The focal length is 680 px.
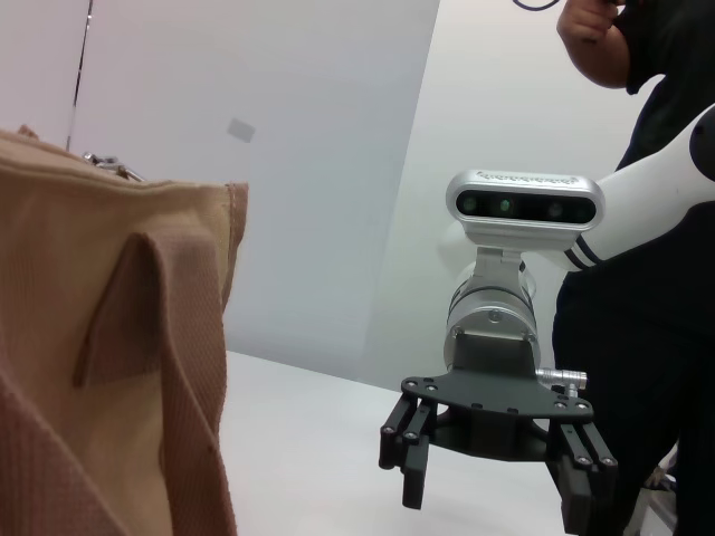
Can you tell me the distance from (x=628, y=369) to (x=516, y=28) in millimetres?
973

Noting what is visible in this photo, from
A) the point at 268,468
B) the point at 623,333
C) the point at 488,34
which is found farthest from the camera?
the point at 488,34

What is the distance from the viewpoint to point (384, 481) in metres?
0.582

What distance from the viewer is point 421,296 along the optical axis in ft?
6.139

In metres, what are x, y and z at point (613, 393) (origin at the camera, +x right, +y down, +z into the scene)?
(0.451, 0.210, 1.174)

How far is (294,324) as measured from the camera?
0.900 metres

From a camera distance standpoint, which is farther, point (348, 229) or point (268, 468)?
point (348, 229)

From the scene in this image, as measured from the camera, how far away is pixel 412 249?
1841 mm

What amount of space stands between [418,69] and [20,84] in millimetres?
451

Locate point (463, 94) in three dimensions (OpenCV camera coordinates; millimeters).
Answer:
(290, -455, 1753)

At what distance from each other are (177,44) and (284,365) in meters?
0.404

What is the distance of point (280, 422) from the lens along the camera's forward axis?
2.163 feet

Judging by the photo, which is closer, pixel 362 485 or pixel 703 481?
pixel 362 485

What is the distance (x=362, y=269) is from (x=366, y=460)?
13.11 inches

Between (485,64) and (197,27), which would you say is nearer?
(197,27)

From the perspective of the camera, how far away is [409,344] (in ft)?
6.250

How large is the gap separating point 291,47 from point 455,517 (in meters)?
0.565

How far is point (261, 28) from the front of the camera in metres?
0.817

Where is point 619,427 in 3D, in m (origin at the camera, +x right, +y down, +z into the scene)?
(0.468, 0.272, 1.194)

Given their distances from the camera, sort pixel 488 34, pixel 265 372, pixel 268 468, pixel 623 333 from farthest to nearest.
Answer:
pixel 488 34 > pixel 623 333 > pixel 265 372 > pixel 268 468

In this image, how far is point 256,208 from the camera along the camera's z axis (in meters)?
0.863

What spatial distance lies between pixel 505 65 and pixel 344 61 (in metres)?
1.032

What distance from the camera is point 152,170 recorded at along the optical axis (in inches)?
32.88
